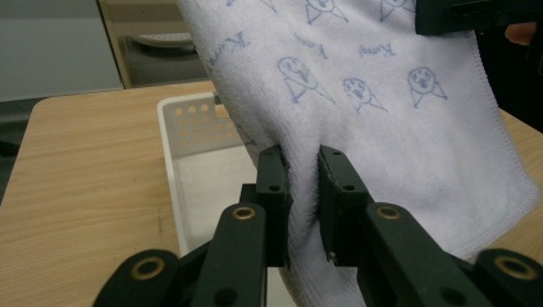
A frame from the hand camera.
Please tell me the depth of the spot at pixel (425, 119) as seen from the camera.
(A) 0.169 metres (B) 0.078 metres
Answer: (A)
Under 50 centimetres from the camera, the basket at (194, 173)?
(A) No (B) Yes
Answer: (B)
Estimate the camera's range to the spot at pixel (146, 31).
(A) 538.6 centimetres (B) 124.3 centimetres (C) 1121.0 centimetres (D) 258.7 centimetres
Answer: (B)
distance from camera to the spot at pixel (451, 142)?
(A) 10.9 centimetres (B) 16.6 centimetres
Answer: (B)
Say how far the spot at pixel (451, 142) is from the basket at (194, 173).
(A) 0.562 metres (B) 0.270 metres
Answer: (B)
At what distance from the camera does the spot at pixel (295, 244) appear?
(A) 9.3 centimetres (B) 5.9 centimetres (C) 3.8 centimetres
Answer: (A)
